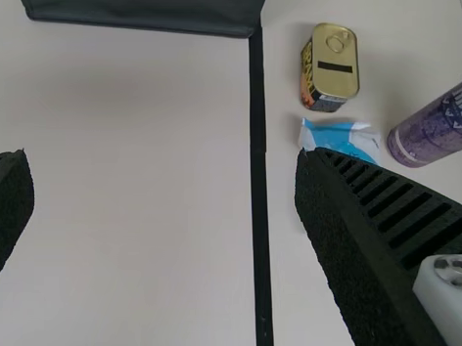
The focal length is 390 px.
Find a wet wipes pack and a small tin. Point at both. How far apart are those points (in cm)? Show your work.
Wet wipes pack: pixel (357, 140), depth ≈ 47.0 cm
Small tin: pixel (329, 84), depth ≈ 44.3 cm
Difference in the image plane ≈ 7.9 cm
Depth difference = 47.0 - 44.3 = 2.7 cm
Straight-line distance = sqrt(difference in the image plane^2 + depth difference^2) = sqrt(7.9^2 + 2.7^2) = 8.3 cm
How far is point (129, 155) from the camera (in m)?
0.44
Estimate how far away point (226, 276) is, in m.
0.40
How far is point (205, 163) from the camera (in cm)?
44.3
